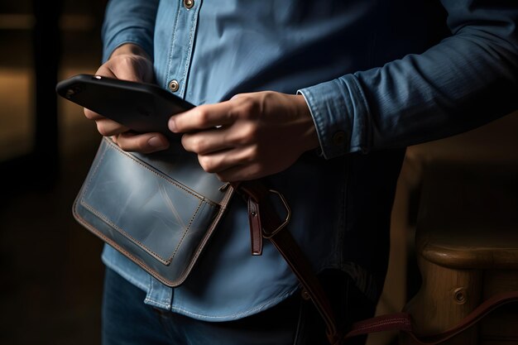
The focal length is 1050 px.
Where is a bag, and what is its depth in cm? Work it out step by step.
Pixel: (152, 207)
Edges: (86, 177), (210, 233)
Size in pixels = sqrt((210 - 86)**2 + (233 - 177)**2) = 136 px
True size ~ 15.7 cm
Depth = focal length * true size / size in pixels = 1050 * 15.7 / 136 = 121.2 cm
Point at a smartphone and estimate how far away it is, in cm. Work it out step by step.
Pixel: (125, 101)
Edges: (57, 84), (191, 107)
Size in pixels = sqrt((191 - 57)**2 + (107 - 84)**2) = 136 px
True size ~ 14.2 cm
Depth = focal length * true size / size in pixels = 1050 * 14.2 / 136 = 109.6 cm
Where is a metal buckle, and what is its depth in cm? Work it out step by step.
Pixel: (285, 220)
Edges: (272, 237), (283, 195)
Size in pixels = sqrt((283 - 272)**2 + (237 - 195)**2) = 43 px
True size ~ 4.7 cm
Depth = focal length * true size / size in pixels = 1050 * 4.7 / 43 = 114.8 cm
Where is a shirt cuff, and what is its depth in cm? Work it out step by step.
Pixel: (339, 116)
Edges: (328, 81), (350, 152)
Size in pixels = sqrt((350 - 328)**2 + (152 - 81)**2) = 74 px
True size ~ 7.8 cm
Depth = focal length * true size / size in pixels = 1050 * 7.8 / 74 = 110.7 cm
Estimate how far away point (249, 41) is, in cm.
115.7
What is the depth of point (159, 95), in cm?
107.0
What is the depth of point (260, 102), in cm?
107.0
